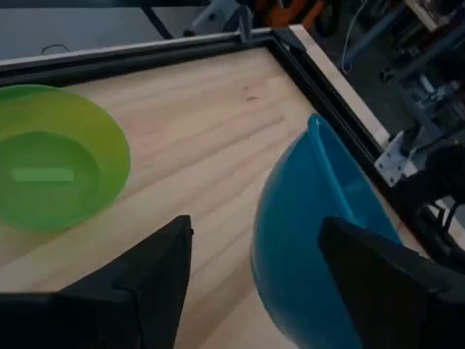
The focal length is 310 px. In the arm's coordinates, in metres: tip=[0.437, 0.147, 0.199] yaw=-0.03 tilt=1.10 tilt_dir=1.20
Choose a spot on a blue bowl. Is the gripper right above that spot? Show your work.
Blue bowl: at (306, 243)
Spot straight below the gripper: (115, 327)
Offset right in the image ≈ 0.023 m
Offset up in the image ≈ 0.004 m
Image right, in the arm's axes = (cos(yaw), sin(yaw)) = (cos(-0.03), sin(-0.03)) = (1.000, -0.030)
Image up, in the arm's axes = (-sin(yaw), cos(yaw)) = (0.030, 1.000)
Move = offset right · image right + offset up · image up = 0.023 · (1.000, -0.030) + 0.004 · (0.030, 1.000) = (0.023, 0.003) m
New position = tip + move = (0.437, 0.147) + (0.023, 0.003) = (0.460, 0.150) m
Distance to move = √(0.023² + 0.003²) = 0.023 m
Lined up (within 0.02 m)? 0.023 ≥ 0.02, so no
